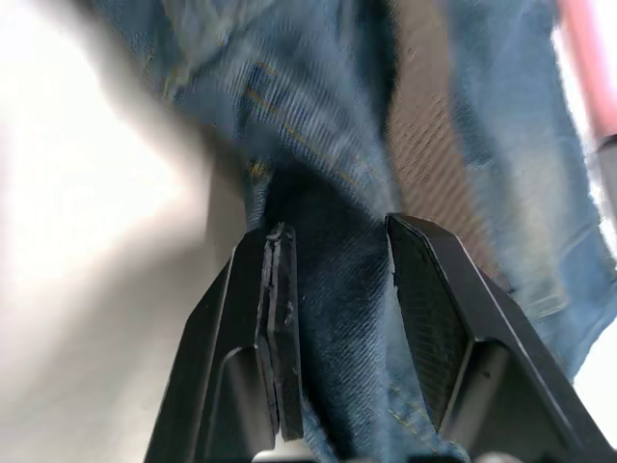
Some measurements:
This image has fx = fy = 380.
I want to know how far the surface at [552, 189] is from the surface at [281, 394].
roughly 25.9 cm
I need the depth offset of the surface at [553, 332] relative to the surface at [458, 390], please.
roughly 14.4 cm
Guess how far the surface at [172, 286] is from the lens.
roughly 9.3 cm
